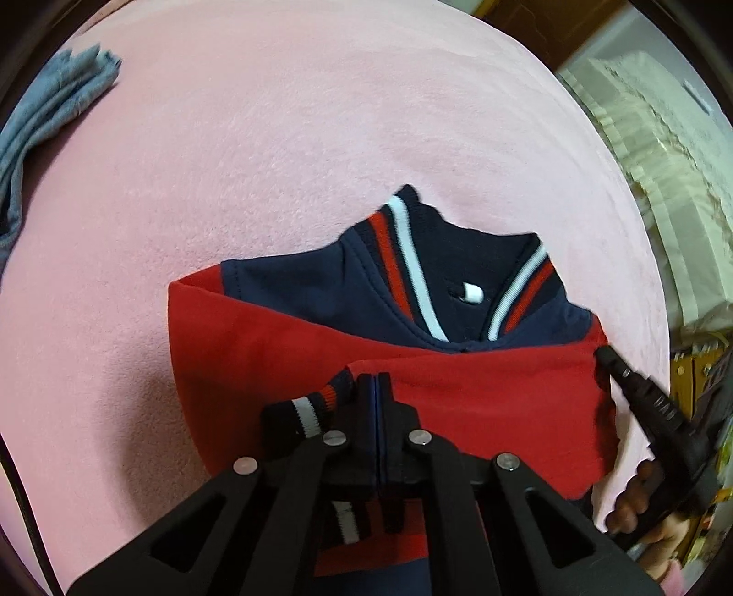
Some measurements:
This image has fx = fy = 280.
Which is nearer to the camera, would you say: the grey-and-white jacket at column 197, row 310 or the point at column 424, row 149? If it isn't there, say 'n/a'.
n/a
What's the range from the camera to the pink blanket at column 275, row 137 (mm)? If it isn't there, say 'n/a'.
135 millimetres
